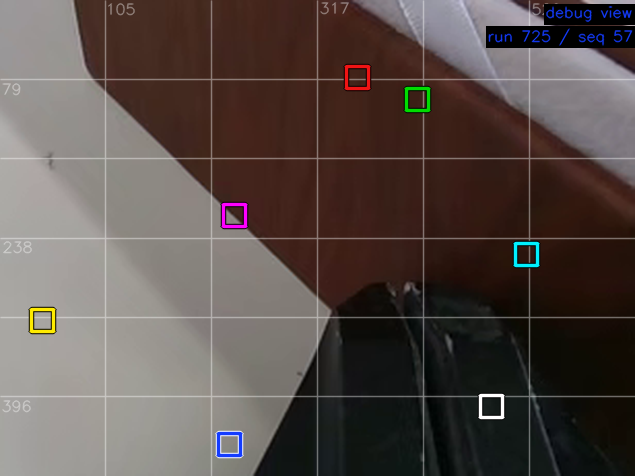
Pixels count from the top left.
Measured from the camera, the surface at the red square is 9.1 centimeters away.
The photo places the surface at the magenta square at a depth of 13.5 centimeters.
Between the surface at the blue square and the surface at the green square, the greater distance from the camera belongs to the surface at the blue square.
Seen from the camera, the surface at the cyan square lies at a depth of 8.1 centimeters.
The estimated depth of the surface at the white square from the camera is 6.9 centimeters.
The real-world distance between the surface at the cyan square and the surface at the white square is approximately 1.9 centimeters.
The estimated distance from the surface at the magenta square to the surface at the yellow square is 3.5 centimeters.
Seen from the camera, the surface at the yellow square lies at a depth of 11.9 centimeters.
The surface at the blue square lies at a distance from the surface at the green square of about 5.2 centimeters.
